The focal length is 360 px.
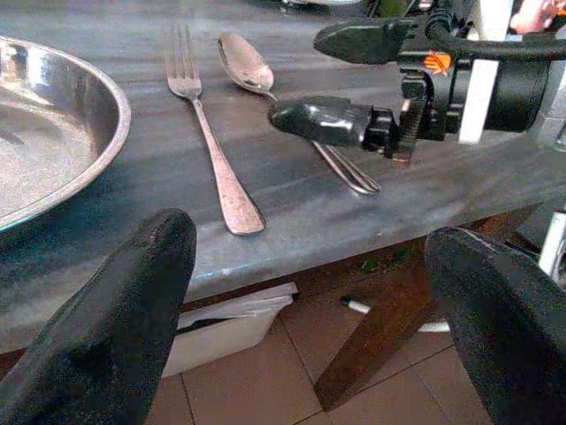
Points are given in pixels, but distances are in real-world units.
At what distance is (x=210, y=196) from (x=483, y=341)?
15.3cm

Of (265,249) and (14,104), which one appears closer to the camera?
(265,249)

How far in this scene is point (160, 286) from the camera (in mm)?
76

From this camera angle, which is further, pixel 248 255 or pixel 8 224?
pixel 248 255

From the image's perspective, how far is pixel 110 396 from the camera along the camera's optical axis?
60 millimetres

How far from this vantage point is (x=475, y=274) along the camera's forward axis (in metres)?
0.079

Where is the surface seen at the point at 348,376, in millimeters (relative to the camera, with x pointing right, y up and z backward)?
(126, -342, -736)

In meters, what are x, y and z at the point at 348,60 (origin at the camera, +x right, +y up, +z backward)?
(0.042, 0.103, -0.243)

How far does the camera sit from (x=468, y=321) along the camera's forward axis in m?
0.081

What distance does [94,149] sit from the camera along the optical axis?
0.192 meters

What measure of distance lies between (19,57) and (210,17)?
25.4 cm

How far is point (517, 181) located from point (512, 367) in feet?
0.915

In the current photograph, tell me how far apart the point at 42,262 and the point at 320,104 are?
0.153m

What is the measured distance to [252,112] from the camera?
0.271 metres

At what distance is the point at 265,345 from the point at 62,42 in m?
0.804

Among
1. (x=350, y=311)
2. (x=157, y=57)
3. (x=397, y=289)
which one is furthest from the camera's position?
(x=350, y=311)

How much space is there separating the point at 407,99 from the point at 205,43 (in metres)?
0.241

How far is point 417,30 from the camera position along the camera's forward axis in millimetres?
183

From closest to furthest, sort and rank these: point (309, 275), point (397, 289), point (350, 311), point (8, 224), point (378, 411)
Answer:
point (8, 224) → point (309, 275) → point (397, 289) → point (378, 411) → point (350, 311)

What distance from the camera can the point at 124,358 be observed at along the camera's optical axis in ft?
0.206

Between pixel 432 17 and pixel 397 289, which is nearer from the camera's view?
pixel 432 17

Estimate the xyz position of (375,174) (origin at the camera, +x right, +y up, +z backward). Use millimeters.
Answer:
(62, 26, -250)

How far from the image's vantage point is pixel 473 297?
3.11 inches
